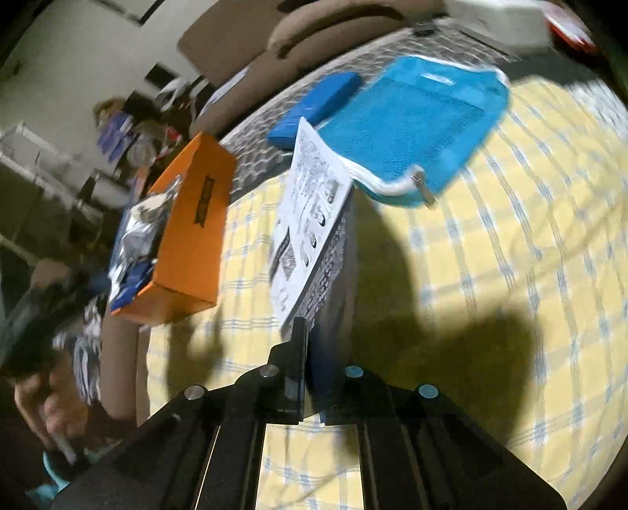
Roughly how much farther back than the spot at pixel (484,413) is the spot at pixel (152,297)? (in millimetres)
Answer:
around 152 mm
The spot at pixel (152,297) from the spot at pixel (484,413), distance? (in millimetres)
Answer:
around 337 mm
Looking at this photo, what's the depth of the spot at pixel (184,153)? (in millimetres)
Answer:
around 392 mm
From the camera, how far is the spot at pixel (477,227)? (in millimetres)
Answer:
around 144 mm
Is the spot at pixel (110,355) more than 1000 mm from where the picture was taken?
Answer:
no
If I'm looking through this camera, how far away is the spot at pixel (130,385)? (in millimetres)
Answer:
around 591 mm
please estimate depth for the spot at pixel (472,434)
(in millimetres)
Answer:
around 45 mm
